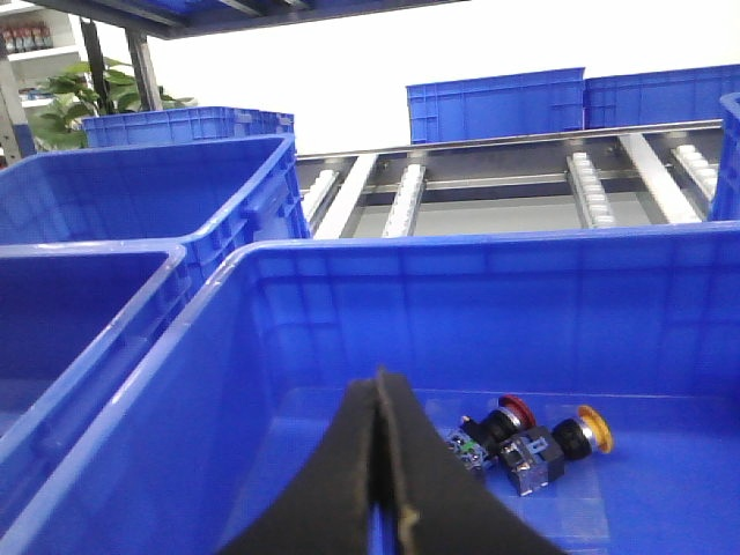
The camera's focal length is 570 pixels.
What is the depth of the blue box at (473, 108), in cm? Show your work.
True span ≈ 41.4 cm
Opposite edges: (410, 114), (582, 98)
Apparent span = √((582 - 410)² + (114 - 98)²) = 173 px
Distance from the camera = focal length · true span / apparent span = 570 · 41.4 / 173 = 136.4 cm
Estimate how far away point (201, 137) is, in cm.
160.5
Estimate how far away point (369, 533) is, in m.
0.07
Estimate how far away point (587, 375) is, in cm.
49.4
